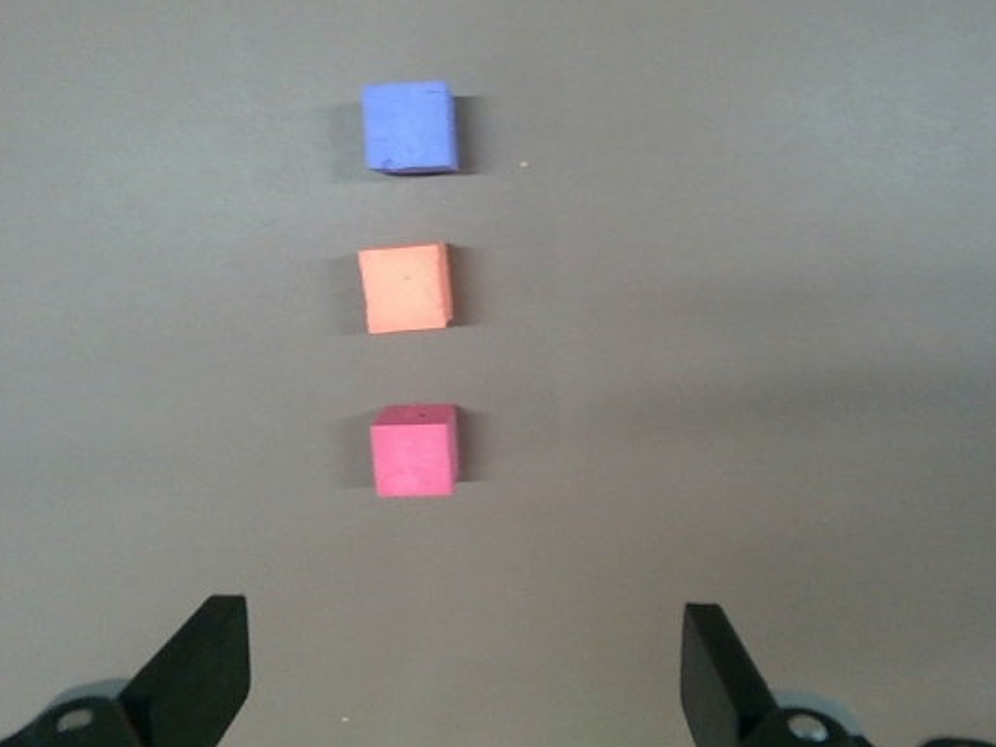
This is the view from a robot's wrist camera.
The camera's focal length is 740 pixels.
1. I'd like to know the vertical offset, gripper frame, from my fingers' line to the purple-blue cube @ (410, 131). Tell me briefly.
19.9 centimeters up relative to the gripper axis.
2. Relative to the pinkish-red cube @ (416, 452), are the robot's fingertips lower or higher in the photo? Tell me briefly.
In the photo, the robot's fingertips appear lower than the pinkish-red cube @ (416, 452).
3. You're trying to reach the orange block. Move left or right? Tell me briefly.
Confirmed: left.
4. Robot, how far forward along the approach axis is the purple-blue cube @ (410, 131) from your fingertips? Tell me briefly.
About 38.5 centimeters.
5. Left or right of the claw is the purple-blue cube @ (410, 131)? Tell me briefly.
Left, judging by the image.
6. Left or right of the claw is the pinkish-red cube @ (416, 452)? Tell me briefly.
Confirmed: left.
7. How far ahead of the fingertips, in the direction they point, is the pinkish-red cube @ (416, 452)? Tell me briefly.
41.1 centimeters or so.
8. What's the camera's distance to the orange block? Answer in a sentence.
The camera is 55.4 centimeters from the orange block.
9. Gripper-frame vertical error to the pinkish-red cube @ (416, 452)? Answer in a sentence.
Move 4.1 centimeters down.
